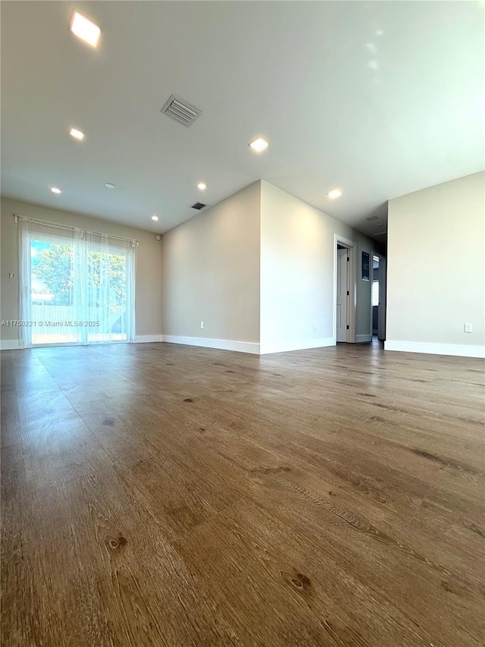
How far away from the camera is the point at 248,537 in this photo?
550mm

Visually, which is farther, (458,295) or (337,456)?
(458,295)

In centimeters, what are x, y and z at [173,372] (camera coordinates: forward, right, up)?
(234, -64, -45)

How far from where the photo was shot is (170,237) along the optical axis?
222 inches

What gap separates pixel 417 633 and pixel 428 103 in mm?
3352

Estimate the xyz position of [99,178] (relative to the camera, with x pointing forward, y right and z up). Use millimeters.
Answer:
(3607, -2023, 2049)

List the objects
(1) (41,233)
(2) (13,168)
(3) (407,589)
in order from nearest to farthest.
(3) (407,589) < (2) (13,168) < (1) (41,233)

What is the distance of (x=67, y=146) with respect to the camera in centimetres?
288

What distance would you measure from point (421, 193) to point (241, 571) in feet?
16.4

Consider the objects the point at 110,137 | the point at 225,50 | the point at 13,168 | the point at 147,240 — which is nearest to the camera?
the point at 225,50

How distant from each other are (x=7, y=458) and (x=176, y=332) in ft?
15.4

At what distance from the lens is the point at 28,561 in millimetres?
483

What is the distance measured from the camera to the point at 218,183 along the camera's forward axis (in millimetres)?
3693

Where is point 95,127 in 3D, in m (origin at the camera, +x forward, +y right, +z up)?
(2.56, -1.48, 1.98)

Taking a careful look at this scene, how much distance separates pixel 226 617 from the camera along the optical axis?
39 cm

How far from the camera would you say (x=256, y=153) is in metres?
2.97

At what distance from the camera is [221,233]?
4246mm

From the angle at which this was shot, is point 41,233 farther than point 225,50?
Yes

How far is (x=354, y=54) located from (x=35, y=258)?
5.25 meters

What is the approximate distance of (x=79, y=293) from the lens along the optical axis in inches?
193

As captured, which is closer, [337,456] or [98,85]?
[337,456]

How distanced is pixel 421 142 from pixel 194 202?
3.18 metres

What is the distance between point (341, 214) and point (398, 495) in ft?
16.6
